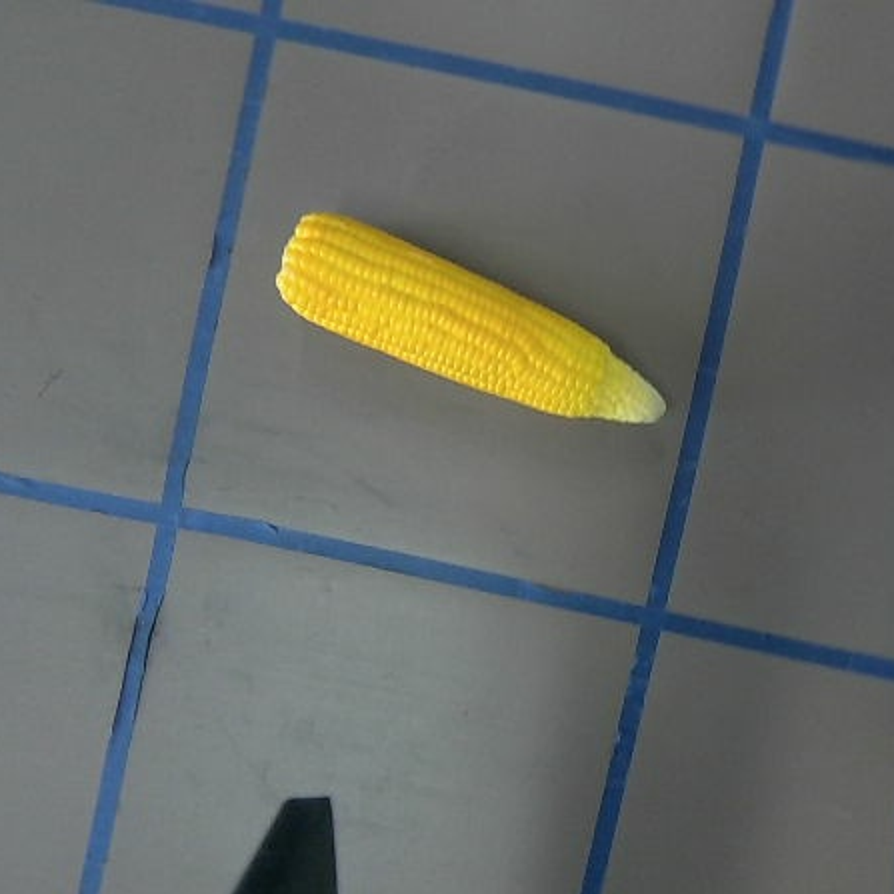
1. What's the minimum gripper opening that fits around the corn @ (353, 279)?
Roughly 4.7 centimeters
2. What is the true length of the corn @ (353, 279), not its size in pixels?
Roughly 18.3 centimeters
